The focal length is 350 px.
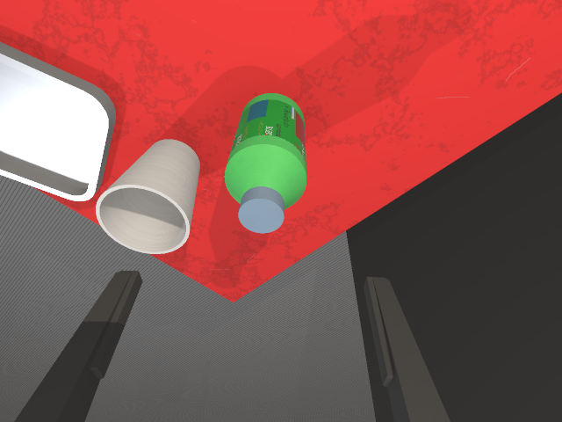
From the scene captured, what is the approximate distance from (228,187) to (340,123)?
13.4 centimetres

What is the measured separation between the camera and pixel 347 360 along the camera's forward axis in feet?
7.596

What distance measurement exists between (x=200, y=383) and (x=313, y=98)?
2764 millimetres

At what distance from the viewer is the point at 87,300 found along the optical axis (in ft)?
6.506

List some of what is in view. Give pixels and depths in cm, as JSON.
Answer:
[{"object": "bottle", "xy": [267, 161], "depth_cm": 23.7}, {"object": "tray", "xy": [52, 127], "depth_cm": 33.8}, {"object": "cup", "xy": [148, 210], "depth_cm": 34.1}]

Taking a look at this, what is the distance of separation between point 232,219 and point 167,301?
1729 millimetres

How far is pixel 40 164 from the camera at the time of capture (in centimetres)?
36.7

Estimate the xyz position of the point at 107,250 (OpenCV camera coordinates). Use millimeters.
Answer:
(-852, 192, 1709)

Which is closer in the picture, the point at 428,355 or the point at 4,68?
the point at 4,68

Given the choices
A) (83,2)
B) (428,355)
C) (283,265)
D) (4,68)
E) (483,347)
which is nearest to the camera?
(83,2)

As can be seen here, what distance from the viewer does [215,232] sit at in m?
0.425

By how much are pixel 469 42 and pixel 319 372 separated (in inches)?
98.29

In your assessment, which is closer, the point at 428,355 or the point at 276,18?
the point at 276,18

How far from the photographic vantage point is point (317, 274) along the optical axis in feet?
5.804

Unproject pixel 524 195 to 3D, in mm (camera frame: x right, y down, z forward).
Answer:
(466, -29, 665)

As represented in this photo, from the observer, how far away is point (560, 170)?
64.1 centimetres

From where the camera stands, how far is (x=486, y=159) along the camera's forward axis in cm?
78.3

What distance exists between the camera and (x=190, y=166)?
1.083ft
